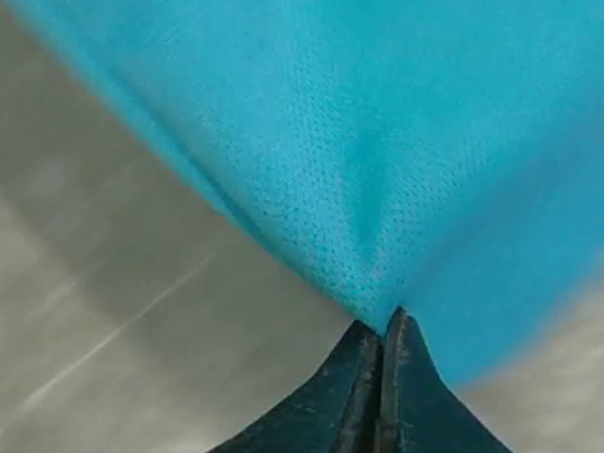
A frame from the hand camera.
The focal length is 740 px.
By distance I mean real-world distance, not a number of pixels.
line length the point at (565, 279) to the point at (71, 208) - 0.218 metres
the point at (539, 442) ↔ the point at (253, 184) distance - 0.194 metres
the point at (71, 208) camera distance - 0.276 metres
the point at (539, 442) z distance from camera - 0.336 metres
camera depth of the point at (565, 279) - 0.338 metres
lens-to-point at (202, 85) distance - 0.266 metres
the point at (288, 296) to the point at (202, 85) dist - 0.089 metres
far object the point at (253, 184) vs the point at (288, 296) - the point at (288, 296)
